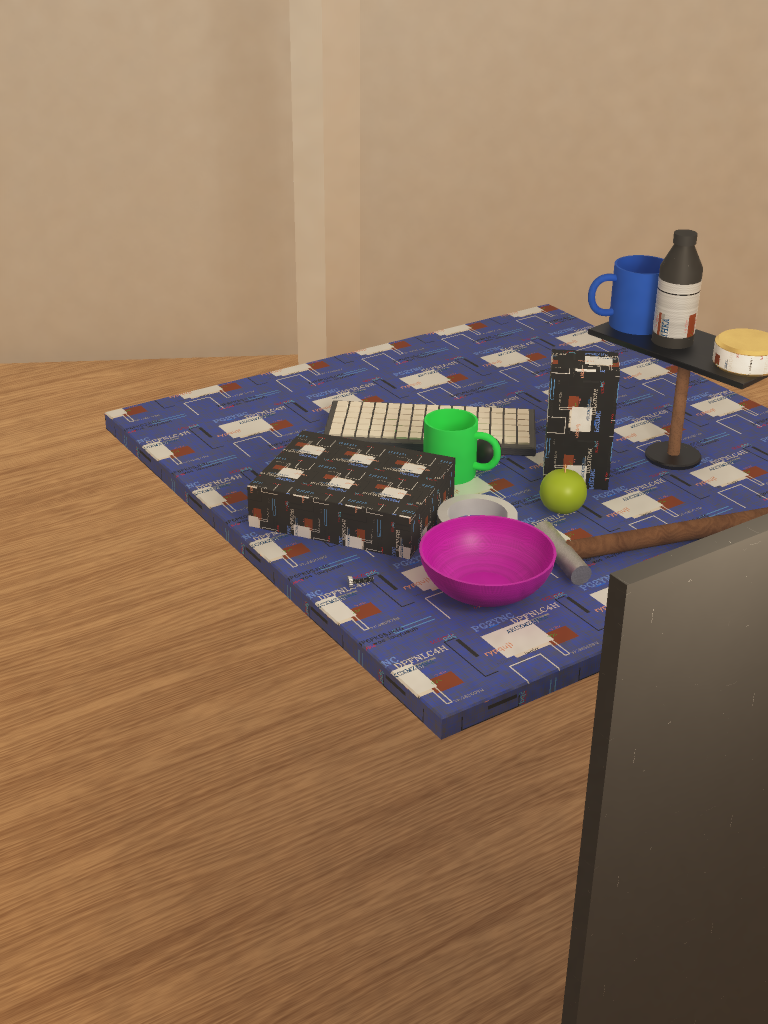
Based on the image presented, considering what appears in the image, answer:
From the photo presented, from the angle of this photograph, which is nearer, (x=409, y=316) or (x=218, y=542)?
(x=218, y=542)

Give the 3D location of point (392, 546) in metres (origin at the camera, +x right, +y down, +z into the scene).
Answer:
(0.010, 0.042, 1.632)

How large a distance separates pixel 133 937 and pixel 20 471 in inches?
63.07

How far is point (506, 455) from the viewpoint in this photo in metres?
1.876

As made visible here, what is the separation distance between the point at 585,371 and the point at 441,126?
7.243ft

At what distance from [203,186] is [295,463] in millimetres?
2227

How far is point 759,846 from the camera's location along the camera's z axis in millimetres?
1336

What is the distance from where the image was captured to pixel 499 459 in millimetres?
1785

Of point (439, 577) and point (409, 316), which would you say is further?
point (409, 316)

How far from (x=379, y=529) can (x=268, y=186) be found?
2.352 metres

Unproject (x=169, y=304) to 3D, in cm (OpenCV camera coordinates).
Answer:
(-62.5, -60.5, 390.3)

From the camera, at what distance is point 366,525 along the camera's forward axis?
64.22 inches

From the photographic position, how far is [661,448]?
188.2 cm

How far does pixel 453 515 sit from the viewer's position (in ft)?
5.626

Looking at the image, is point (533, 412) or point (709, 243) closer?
point (533, 412)

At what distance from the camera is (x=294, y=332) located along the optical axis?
13.070ft

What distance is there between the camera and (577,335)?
226.6cm

